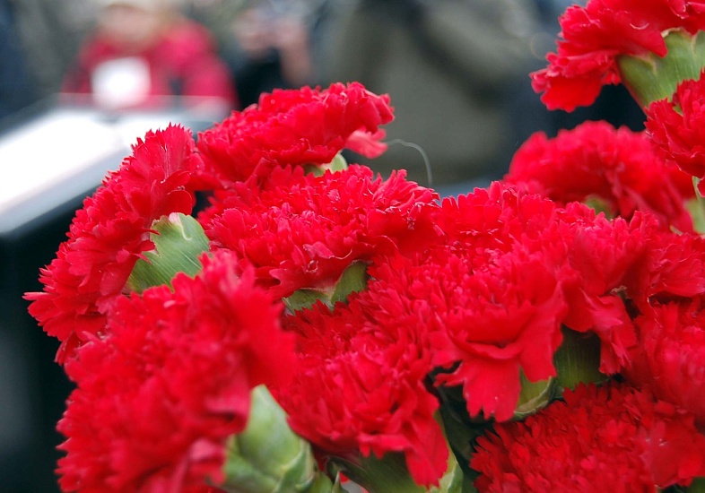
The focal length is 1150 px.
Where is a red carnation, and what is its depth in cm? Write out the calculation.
Location: (319, 224)
Opposite edges: (208, 235), (436, 210)
Apparent size = sqrt((436 - 208)^2 + (235 - 210)^2) = 229 px
Actual size: about 6.8 cm
Depth = focal length * actual size / apparent size = 1150 * 6.8 / 229 = 34.1 cm
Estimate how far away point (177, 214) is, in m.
0.36
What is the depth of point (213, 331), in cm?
28.5
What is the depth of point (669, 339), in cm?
32.7
